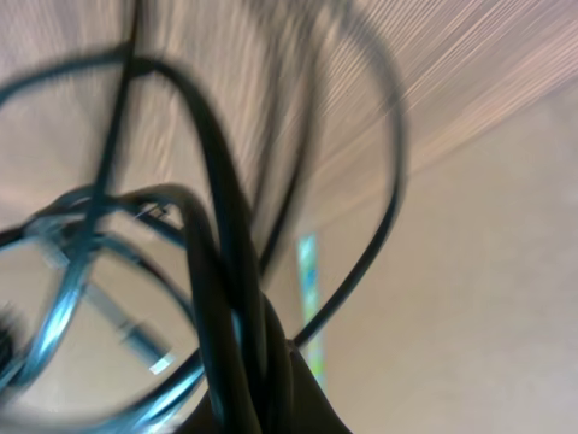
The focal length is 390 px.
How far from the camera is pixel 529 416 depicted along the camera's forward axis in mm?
435

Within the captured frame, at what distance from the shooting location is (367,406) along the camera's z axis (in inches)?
29.57

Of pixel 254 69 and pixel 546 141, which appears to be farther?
pixel 546 141

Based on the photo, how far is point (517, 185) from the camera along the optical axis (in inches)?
17.74

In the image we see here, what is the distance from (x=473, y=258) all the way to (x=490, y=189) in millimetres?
90

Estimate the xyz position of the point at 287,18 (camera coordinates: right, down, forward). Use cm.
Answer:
(-0.2, -14.2, 28.0)

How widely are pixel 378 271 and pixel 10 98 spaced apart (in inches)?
23.41

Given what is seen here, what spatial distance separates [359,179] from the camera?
62.7 cm

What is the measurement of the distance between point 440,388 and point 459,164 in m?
0.318

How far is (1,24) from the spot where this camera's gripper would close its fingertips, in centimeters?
30.1

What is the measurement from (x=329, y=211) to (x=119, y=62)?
55.4 cm

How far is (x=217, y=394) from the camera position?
63mm

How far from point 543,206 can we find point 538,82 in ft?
0.416

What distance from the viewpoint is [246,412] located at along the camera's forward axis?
62 millimetres

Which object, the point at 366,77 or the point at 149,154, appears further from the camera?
the point at 149,154

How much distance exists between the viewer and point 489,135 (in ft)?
1.588

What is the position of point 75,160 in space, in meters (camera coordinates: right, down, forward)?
(-0.269, -0.070, 0.478)

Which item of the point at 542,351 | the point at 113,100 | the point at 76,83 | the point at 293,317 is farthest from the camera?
the point at 293,317

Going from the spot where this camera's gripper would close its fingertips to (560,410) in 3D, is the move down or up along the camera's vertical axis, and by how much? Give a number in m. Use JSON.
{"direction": "down", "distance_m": 0.161}

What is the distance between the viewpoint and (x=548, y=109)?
16.37 inches

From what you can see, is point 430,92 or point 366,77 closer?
point 366,77

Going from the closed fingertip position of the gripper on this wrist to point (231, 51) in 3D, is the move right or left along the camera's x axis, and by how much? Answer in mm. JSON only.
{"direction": "left", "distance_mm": 40}

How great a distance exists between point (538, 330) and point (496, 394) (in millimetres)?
104

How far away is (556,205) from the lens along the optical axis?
1.339 ft

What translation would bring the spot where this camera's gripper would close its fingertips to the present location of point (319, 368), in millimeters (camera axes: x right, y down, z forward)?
(80, 342, 879)

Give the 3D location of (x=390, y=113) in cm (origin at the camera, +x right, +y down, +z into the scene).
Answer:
(10.9, -11.1, 42.8)

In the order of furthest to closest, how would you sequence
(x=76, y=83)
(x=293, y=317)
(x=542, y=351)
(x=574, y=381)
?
(x=293, y=317), (x=542, y=351), (x=574, y=381), (x=76, y=83)
